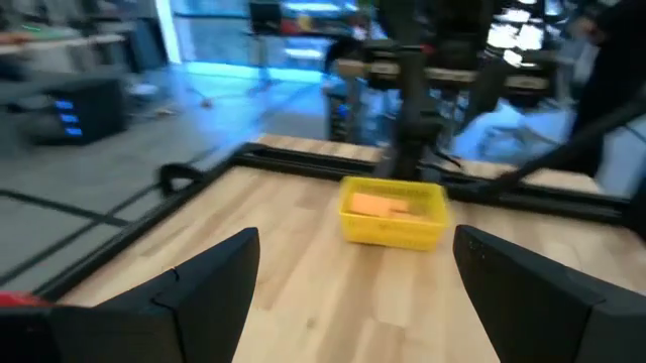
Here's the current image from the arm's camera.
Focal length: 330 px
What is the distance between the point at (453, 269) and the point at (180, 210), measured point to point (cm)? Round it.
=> about 45 cm
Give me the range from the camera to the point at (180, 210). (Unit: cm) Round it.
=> about 56 cm
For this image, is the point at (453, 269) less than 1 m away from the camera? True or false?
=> true
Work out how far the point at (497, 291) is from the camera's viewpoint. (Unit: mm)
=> about 83 mm
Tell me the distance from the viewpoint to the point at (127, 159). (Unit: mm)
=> about 2642 mm
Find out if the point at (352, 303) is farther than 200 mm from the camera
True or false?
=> true
